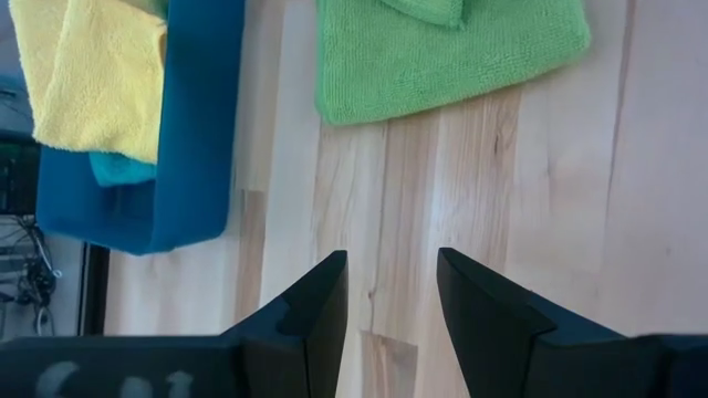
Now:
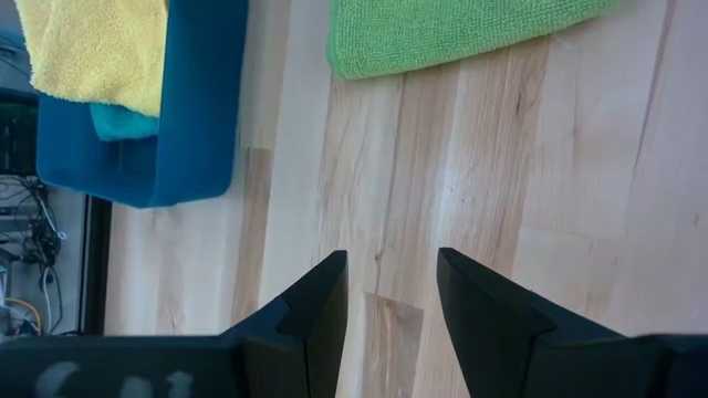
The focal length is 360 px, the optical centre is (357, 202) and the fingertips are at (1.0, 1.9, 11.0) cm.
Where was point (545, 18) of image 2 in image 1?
[514, 71]
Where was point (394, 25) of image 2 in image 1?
[377, 78]
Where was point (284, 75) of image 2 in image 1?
[276, 122]
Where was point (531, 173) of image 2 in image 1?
[512, 211]
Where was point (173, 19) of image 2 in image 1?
[169, 73]
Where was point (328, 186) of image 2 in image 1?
[320, 225]
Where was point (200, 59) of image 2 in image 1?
[196, 109]
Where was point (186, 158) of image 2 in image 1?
[183, 204]
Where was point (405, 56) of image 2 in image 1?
[389, 106]
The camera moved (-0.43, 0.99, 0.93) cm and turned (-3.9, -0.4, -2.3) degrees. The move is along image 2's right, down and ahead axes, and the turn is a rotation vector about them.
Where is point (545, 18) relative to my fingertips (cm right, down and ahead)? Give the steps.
Match in image 1: (514, 71)
Lens distortion: small
Corrected for the turn = (514, 71) rotated by (3.9, 0.4, 2.3) degrees = (527, 49)
Disparity in y = 49 - 18 = 31 px
Pixels from centre = 49 - 202 = -153 px
Depth = (focal length * move down - pixels from centre * move ahead) / disparity = (360 * 0.99 - (-153) * 0.93) / 31 = (356.4 - (-142.29)) / 31 = 498.69 / 31 = 16.1 cm
Right of the camera ~ 8.5 cm
Down from the camera ~ -8.4 cm
From the fingertips = (right, down, depth) - fingertips = (8.5, -8.4, 16.1) - (1.0, 1.9, 11.0) = (7.5, -10.3, 5.1) cm
Between the fingers? no
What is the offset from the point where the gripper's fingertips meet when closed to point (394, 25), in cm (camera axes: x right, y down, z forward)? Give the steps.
Match in image 1: (377, 78)
Lens distortion: small
Corrected for the turn = (377, 78) rotated by (3.9, 0.4, 2.3) degrees = (386, 51)
Disparity in y = 51 - 25 = 26 px
Pixels from centre = 51 - 202 = -151 px
Depth = (focal length * move down - pixels from centre * move ahead) / disparity = (360 * 0.99 - (-151) * 0.93) / 26 = (356.4 - (-140.43)) / 26 = 496.83 / 26 = 19.1 cm
Right of the camera = (x - centre x) * depth / focal length = (394 - 357) * 19.1 / 360 = 2.0 cm
Down from the camera = (y - centre y) * depth / focal length = (25 - 202) * 19.1 / 360 = -9.4 cm
From the fingertips = (right, down, depth) - fingertips = (2.0, -9.4, 19.1) - (1.0, 1.9, 11.0) = (1.0, -11.3, 8.1) cm
Between the fingers? no
